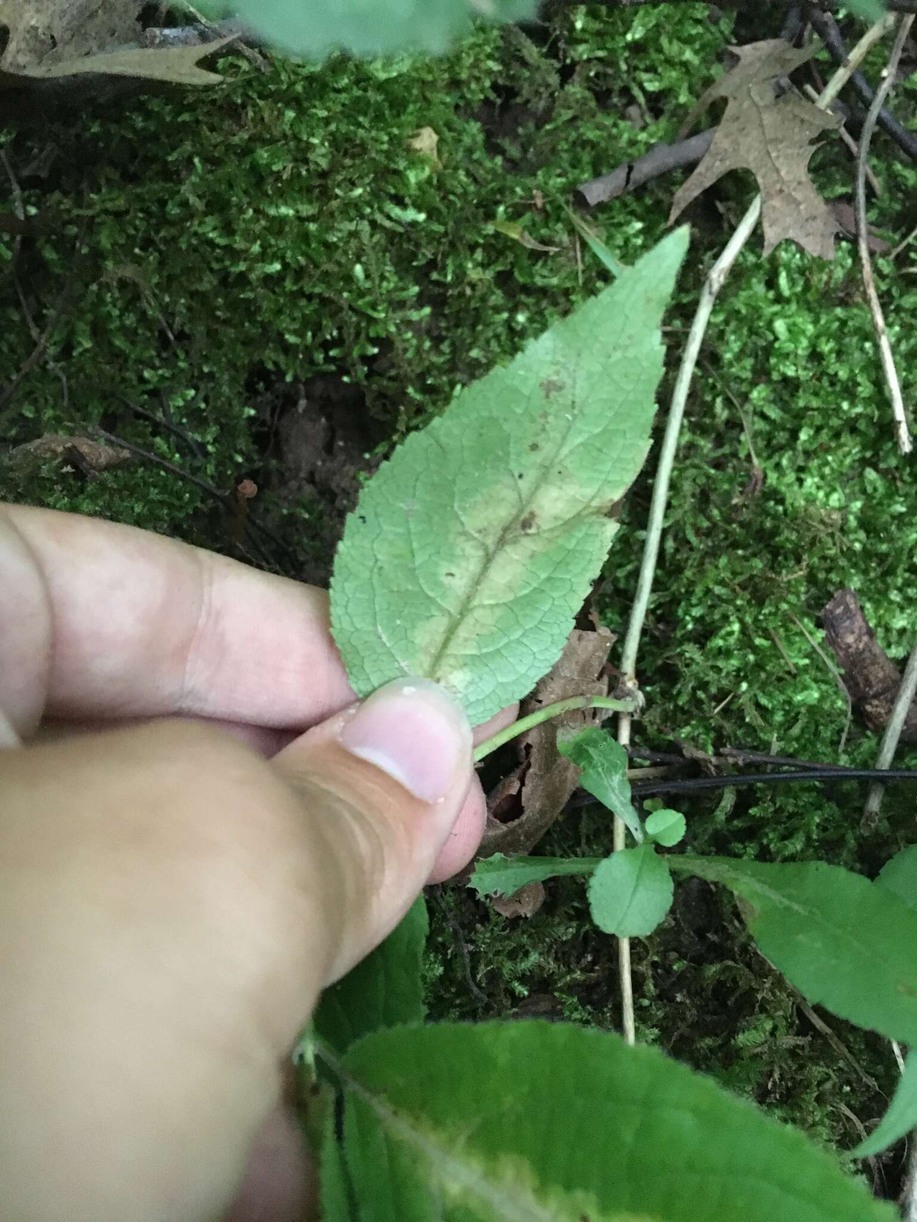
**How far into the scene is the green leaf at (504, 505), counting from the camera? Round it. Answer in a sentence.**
It's roughly 20 centimetres from the lens.

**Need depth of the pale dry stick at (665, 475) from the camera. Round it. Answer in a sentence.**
It's about 25 centimetres away.

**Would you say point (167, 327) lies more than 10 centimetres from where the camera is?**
yes

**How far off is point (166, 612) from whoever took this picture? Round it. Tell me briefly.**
23 centimetres or so.

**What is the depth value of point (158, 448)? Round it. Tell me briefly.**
Estimated at 26 centimetres.

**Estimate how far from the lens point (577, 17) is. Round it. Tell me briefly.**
Somewhere near 26 centimetres.

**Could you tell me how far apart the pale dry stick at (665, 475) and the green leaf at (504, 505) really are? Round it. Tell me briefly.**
6 centimetres

